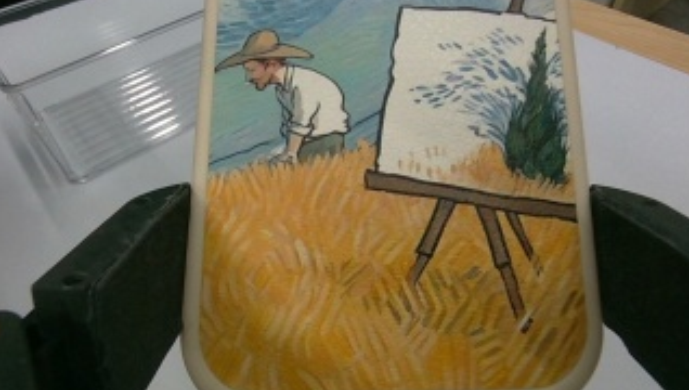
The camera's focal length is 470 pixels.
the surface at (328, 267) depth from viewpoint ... 83 mm
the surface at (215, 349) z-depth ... 84 mm
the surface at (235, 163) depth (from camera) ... 85 mm
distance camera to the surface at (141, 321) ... 71 mm
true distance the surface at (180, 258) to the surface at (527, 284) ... 61 mm
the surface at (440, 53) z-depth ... 87 mm
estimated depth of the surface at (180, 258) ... 84 mm
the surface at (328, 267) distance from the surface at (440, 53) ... 44 mm
